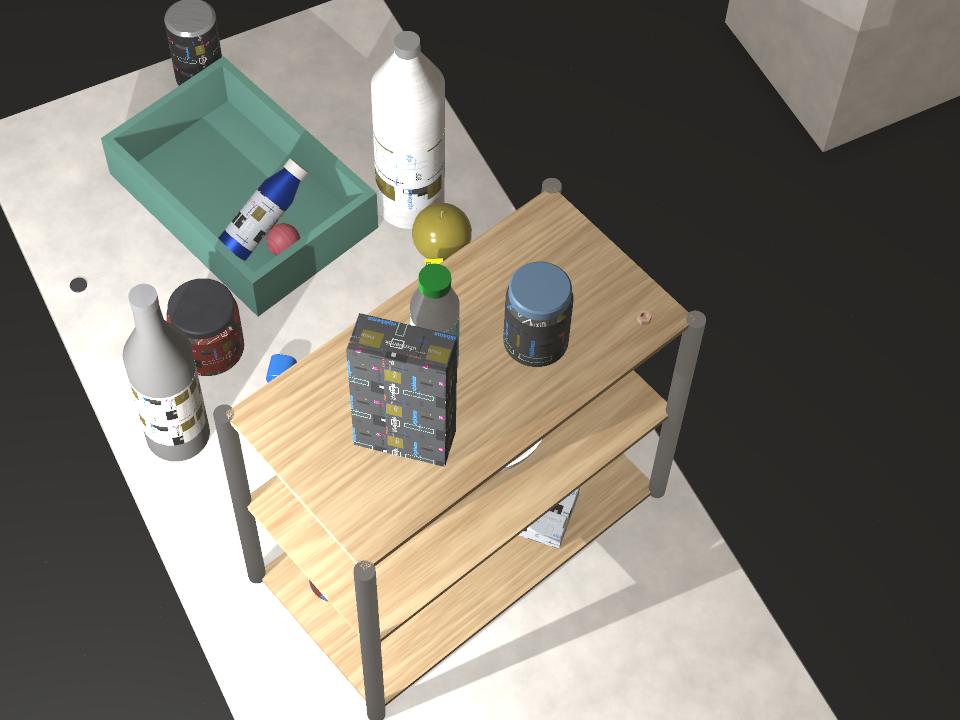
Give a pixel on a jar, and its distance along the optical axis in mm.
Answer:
(538, 314), 1686 mm

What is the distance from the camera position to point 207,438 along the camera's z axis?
7.027 feet

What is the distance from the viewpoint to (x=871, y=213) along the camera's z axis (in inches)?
121.73

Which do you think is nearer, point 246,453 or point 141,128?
point 246,453

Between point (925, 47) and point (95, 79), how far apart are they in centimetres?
144.4

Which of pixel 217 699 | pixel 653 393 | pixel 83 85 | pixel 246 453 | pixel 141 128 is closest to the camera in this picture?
pixel 653 393

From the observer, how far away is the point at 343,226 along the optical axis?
7.361 feet

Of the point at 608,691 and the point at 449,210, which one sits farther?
the point at 449,210

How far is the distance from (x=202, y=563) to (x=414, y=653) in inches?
10.58

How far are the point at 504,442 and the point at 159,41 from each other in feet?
5.810

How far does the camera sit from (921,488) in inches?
111.01

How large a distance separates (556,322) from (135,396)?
0.569m

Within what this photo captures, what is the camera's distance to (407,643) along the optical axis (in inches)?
79.20

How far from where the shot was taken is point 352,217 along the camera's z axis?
2245 millimetres

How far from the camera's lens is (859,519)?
279.0 cm

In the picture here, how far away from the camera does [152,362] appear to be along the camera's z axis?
195.7cm

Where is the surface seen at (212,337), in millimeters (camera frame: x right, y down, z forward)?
(-315, -27, 2125)

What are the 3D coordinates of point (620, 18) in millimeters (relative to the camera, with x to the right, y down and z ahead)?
(258, -627, 3308)
